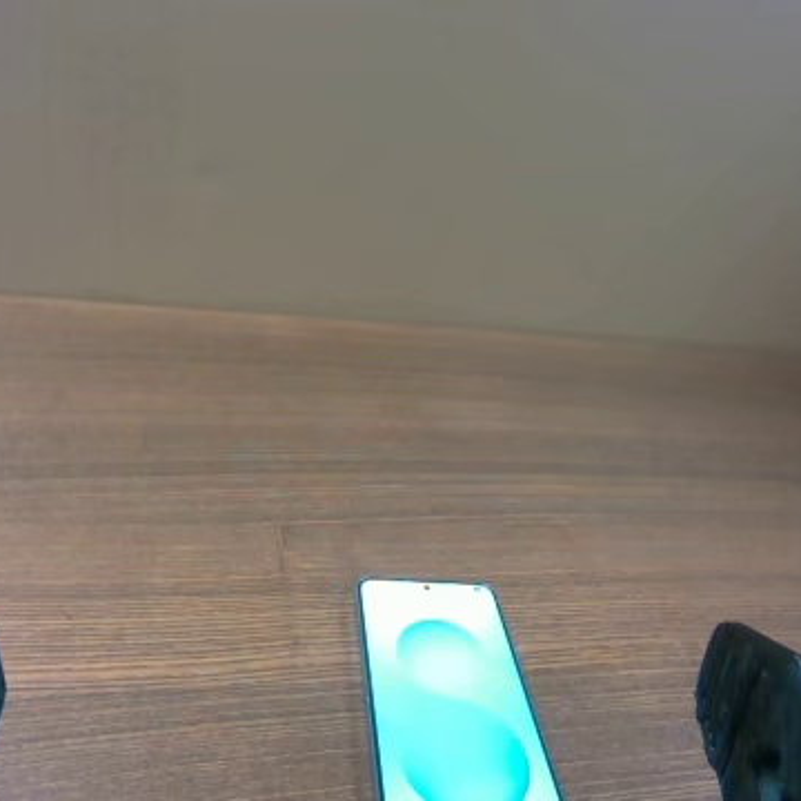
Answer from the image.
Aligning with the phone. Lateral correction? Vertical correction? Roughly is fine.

0.04 metres to the right / 0.18 metres down

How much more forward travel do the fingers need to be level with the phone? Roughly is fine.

0.13 metres

